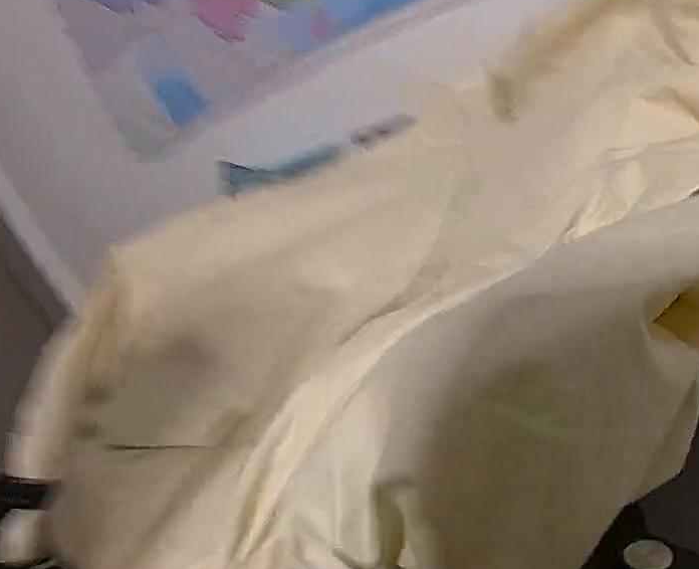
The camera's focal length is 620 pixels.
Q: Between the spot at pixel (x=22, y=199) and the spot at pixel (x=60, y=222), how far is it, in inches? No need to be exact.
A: 7 in
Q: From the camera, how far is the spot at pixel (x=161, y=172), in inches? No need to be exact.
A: 39 in
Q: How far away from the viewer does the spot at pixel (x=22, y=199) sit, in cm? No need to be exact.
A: 145 cm
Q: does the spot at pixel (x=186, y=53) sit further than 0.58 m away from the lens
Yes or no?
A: yes
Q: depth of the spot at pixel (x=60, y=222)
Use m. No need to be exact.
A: 1.39 m
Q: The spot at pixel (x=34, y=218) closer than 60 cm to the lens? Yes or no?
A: no
